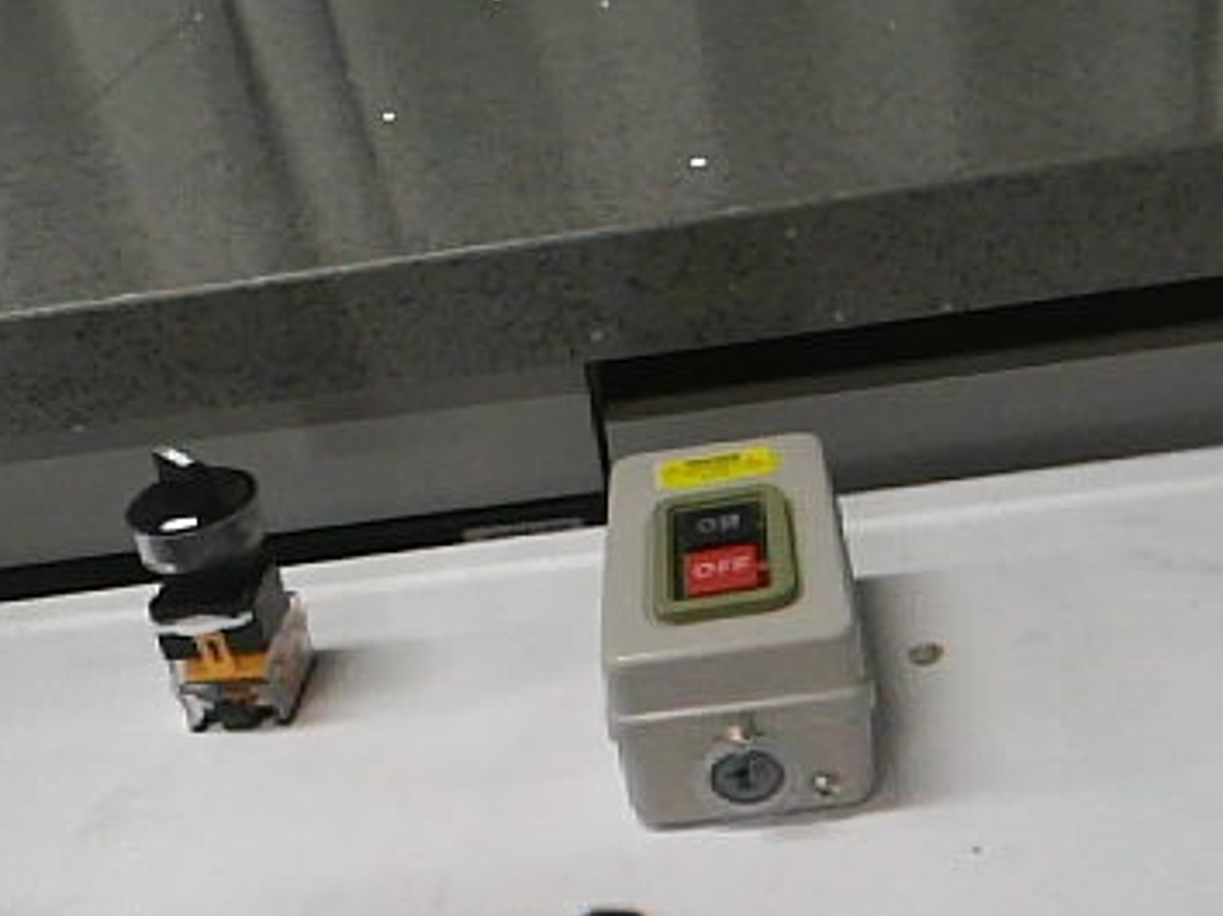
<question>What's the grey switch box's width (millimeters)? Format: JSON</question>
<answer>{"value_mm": 56}</answer>
